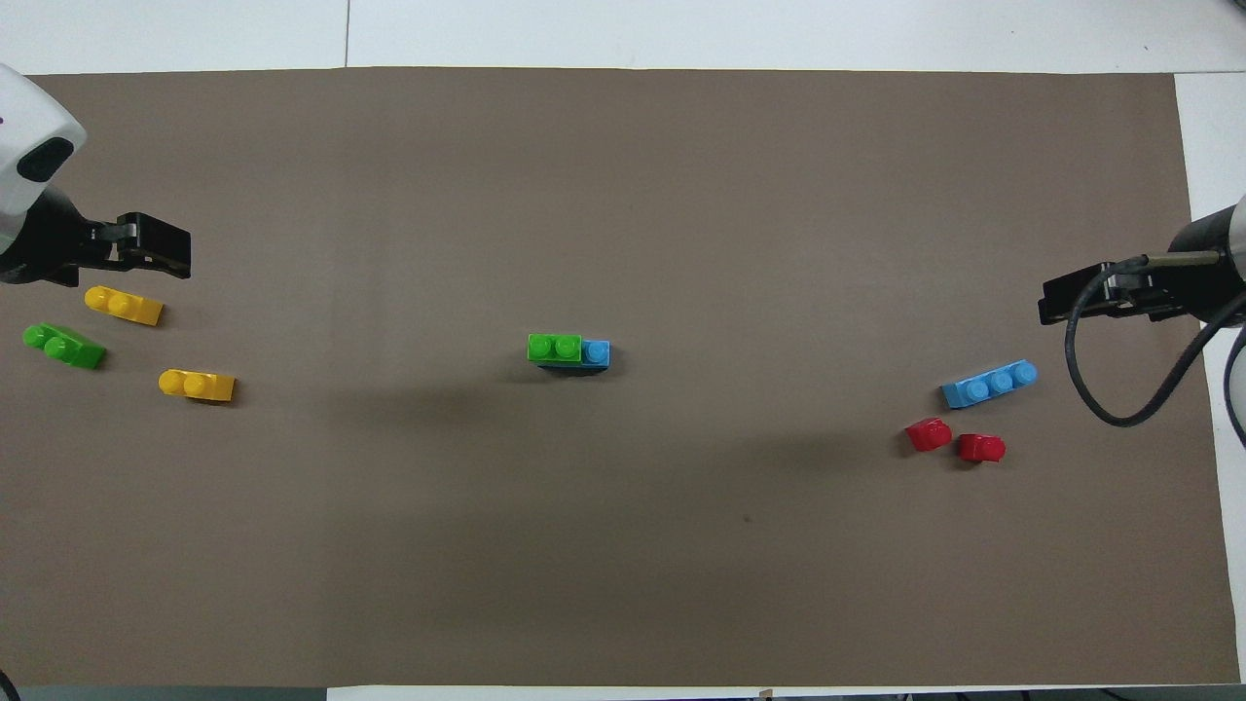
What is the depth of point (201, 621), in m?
0.814
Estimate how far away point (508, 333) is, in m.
0.858
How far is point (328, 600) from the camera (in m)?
0.814
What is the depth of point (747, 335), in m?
0.857
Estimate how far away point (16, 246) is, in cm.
41.3
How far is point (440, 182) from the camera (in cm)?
88.5
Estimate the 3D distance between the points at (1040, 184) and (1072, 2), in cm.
26.7
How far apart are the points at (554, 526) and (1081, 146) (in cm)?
85.2
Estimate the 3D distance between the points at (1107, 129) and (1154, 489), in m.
0.471
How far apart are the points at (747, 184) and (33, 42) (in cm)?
99.8
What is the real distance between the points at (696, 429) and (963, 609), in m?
0.392
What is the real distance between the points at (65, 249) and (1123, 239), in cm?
112.2
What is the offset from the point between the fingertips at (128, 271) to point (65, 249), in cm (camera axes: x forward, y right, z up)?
-12.0, 4.6, 0.0
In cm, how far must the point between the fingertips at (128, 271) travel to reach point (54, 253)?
13.5
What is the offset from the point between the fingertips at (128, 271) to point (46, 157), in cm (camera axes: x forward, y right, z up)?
-17.2, 7.8, 4.7
